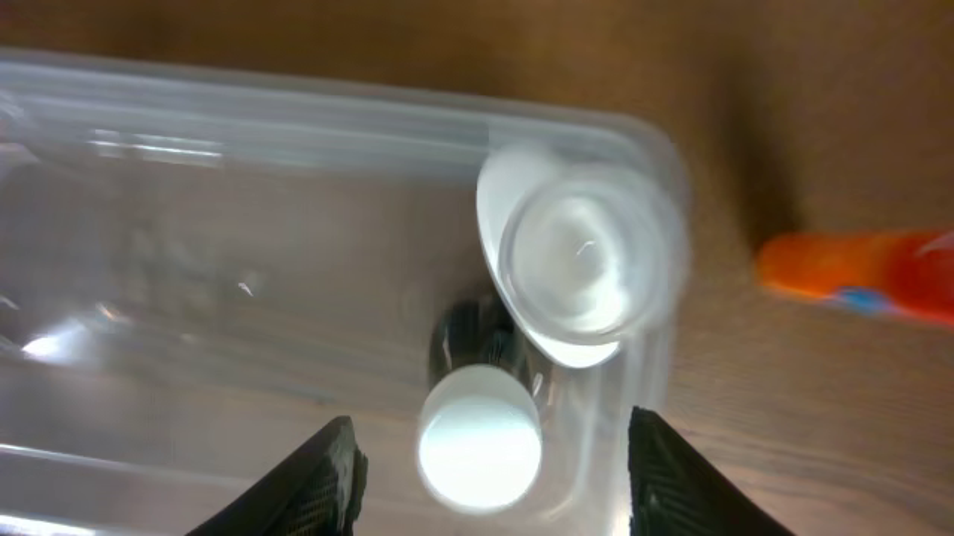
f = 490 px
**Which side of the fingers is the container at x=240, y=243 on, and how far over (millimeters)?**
113 millimeters left

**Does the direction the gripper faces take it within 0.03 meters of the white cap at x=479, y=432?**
Yes

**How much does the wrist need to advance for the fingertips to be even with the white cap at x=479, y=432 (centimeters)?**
Roughly 1.7 centimeters

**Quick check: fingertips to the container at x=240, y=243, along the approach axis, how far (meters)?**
Roughly 0.143 meters

